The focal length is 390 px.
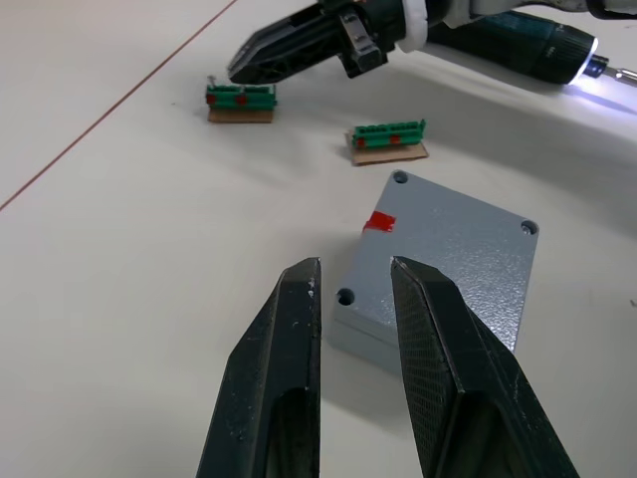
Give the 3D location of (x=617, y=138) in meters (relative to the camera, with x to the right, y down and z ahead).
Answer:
(0.235, -0.078, 0.304)

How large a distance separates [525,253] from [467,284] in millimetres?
34

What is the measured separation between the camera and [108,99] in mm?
294

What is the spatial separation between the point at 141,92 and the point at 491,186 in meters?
0.269

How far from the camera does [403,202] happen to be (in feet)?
0.617

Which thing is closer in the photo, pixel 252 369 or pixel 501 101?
pixel 252 369

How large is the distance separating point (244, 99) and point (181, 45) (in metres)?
0.113

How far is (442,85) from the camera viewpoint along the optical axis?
12.81 inches

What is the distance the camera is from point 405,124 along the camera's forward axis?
0.873 feet

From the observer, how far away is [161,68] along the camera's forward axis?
0.315m

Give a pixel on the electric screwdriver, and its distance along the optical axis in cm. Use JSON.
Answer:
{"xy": [536, 45], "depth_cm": 31.0}

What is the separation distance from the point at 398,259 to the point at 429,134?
0.219m

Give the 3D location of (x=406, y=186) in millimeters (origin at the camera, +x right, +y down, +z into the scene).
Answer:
(43, -25, 194)

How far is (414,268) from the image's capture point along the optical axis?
3.48 inches

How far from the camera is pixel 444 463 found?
0.216 ft

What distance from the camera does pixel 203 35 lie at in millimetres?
339

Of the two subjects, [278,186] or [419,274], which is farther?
[278,186]

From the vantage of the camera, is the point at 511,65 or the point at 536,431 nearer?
the point at 536,431
